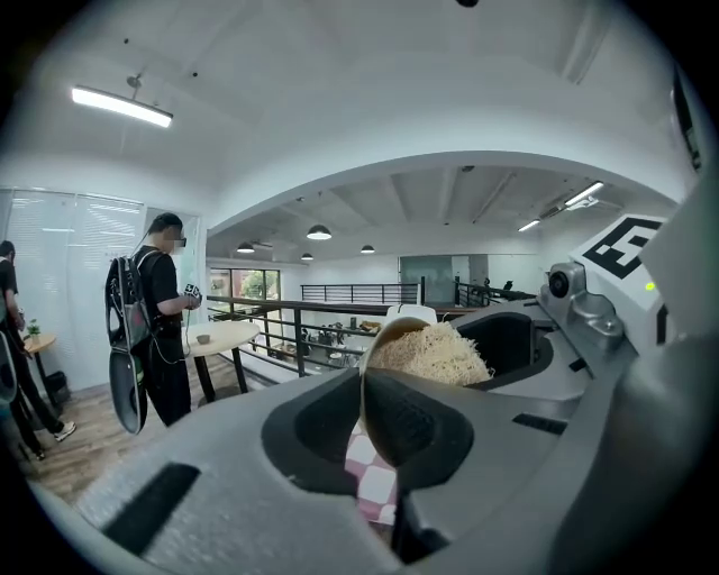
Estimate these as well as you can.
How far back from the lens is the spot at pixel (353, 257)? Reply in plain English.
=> The spot at pixel (353, 257) sits about 25.0 ft away.
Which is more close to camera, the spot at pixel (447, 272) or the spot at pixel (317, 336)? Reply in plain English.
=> The spot at pixel (447, 272), by the look of it.
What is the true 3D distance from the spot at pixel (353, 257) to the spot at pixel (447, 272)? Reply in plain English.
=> Best guess: 13.5 ft.
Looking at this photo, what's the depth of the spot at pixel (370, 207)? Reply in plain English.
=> The depth is 17.8 ft.
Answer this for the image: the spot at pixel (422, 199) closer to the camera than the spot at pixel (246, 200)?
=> No
